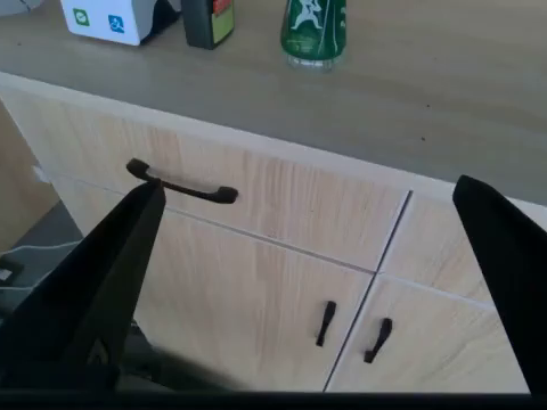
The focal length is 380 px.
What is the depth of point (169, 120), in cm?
34.4
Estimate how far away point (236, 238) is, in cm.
44.7
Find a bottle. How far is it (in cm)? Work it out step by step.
Pixel: (313, 32)
Edges: (280, 34), (345, 34)
Apparent size = 345 - 280 = 65 px
Real size: about 6.7 cm
Distance from the camera = focal length * real size / apparent size = 380 * 6.7 / 65 = 39.2 cm
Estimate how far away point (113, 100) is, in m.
0.355
